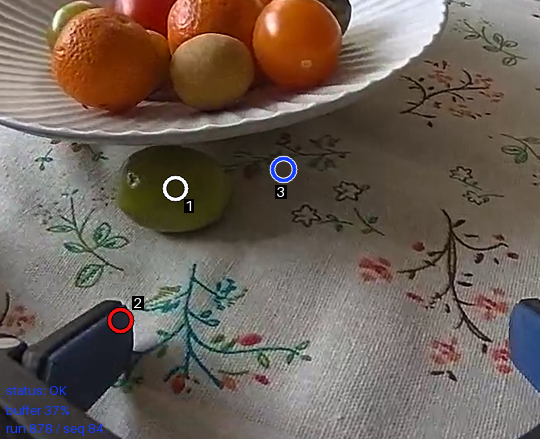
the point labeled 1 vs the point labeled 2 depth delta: 0.05 m
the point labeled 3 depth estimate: 0.21 m
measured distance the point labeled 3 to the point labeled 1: 0.04 m
